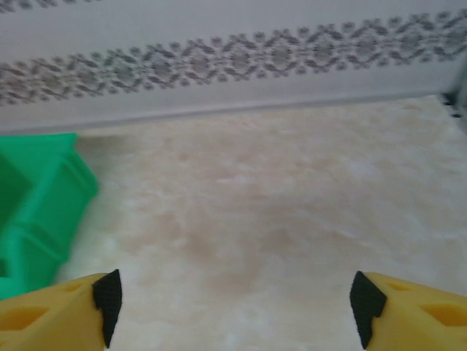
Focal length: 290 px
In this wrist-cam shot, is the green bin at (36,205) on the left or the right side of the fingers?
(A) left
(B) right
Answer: A
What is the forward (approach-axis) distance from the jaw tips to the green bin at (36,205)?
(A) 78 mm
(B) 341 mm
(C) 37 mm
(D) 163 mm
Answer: D
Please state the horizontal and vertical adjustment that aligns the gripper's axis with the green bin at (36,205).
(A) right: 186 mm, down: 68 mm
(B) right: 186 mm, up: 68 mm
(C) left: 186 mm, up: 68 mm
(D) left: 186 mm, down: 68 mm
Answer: D
